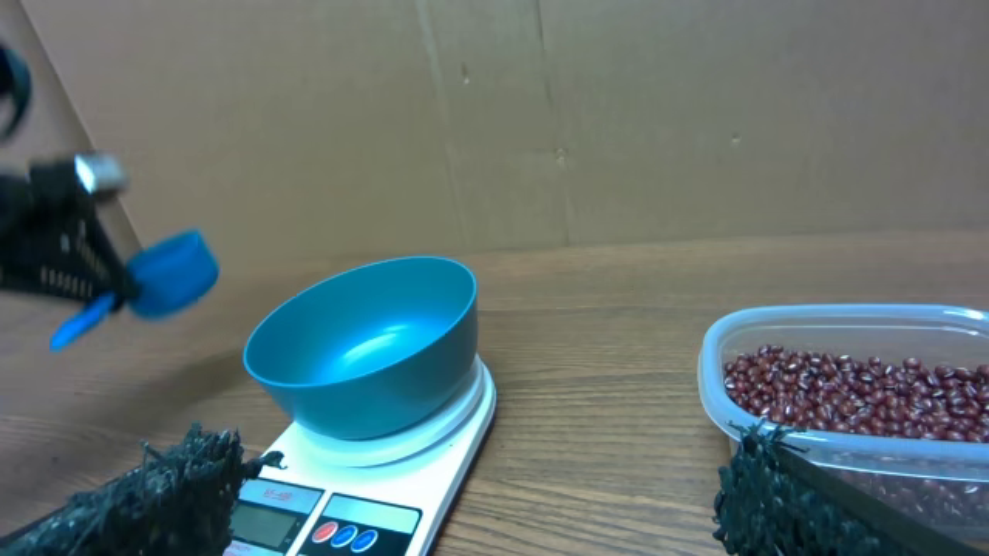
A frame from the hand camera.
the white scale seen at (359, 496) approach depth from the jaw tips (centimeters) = 15.2
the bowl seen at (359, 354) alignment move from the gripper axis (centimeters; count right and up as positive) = (-11.2, -16.3)
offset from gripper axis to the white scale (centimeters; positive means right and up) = (-8.2, -18.2)
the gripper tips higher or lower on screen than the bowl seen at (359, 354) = lower
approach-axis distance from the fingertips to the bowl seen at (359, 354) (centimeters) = 28.3
